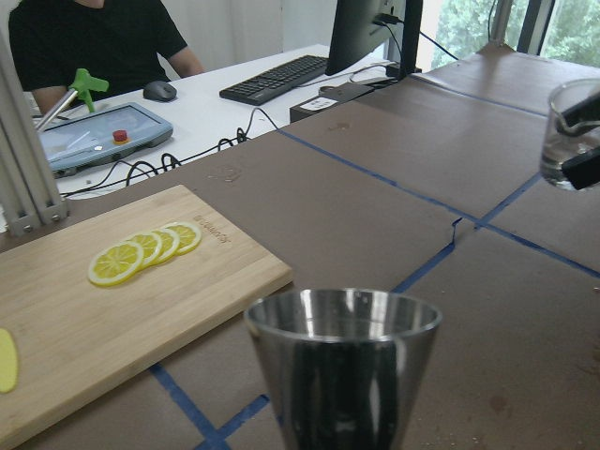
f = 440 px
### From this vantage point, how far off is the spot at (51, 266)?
~46.0 centimetres

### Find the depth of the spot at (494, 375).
~36.4 centimetres

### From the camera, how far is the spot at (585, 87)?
~25.2 centimetres

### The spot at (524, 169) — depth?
~65.2 centimetres

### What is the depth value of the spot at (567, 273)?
~46.5 centimetres

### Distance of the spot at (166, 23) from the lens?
~138.3 centimetres

